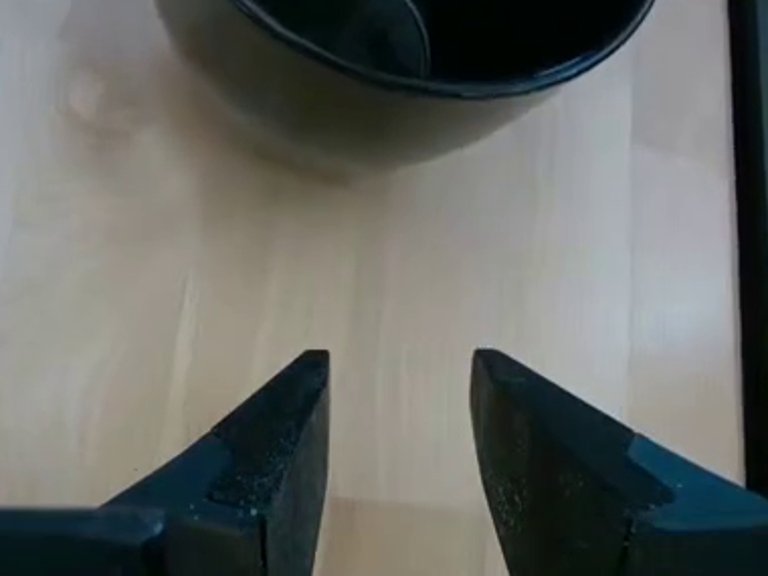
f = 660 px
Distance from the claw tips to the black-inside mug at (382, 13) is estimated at six inches.
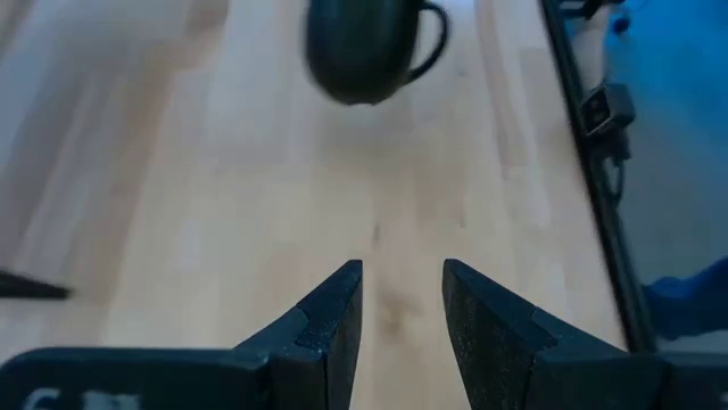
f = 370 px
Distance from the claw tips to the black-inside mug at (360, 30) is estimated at nine inches.
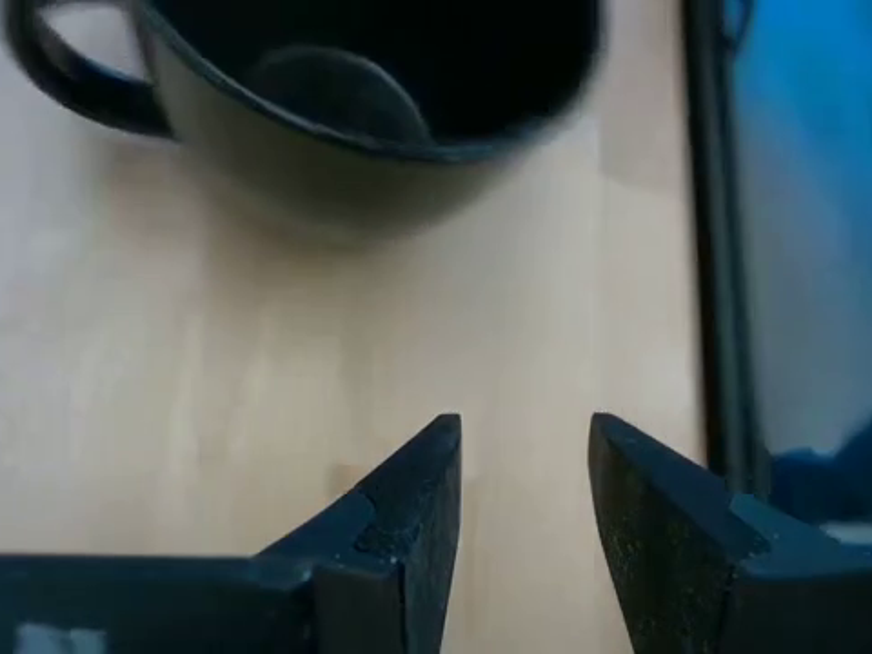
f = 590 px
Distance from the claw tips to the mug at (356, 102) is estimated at six inches.
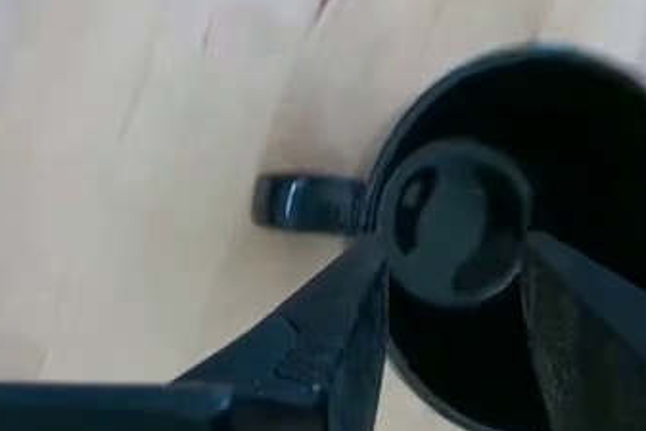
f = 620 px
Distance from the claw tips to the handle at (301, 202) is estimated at three inches.
